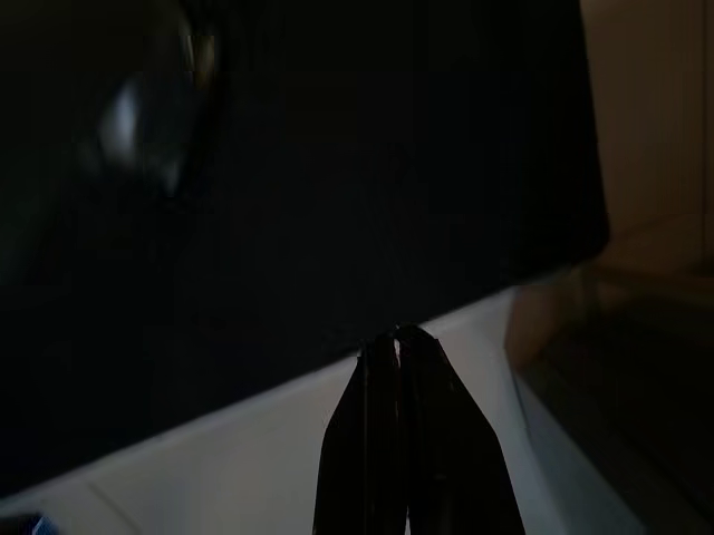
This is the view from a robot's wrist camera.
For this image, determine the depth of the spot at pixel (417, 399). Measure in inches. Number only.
3.2

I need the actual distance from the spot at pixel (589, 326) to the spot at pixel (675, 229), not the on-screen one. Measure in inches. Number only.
9.7

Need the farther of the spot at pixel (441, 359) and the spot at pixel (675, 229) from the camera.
spot at pixel (675, 229)

